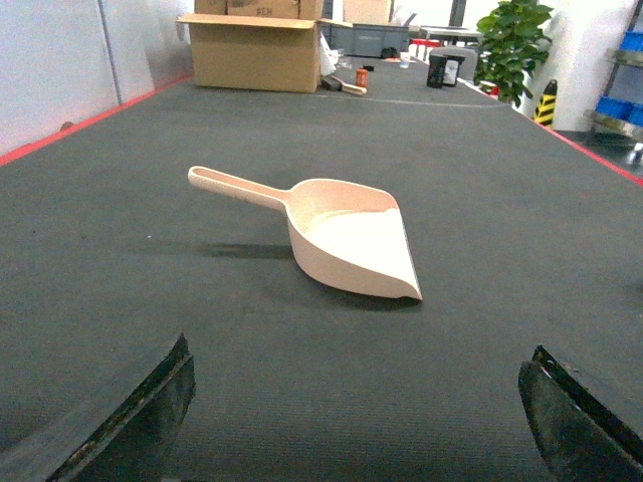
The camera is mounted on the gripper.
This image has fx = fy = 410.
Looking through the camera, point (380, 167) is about 0.86 m away.
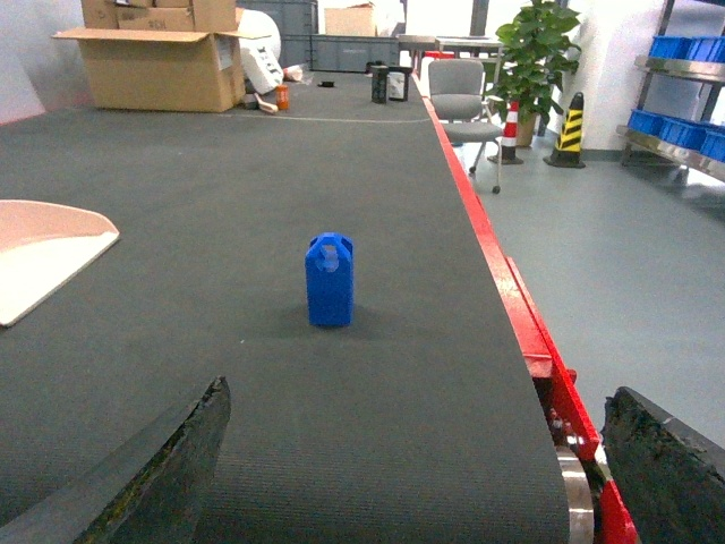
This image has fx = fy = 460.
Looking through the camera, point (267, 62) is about 2.09 m away.
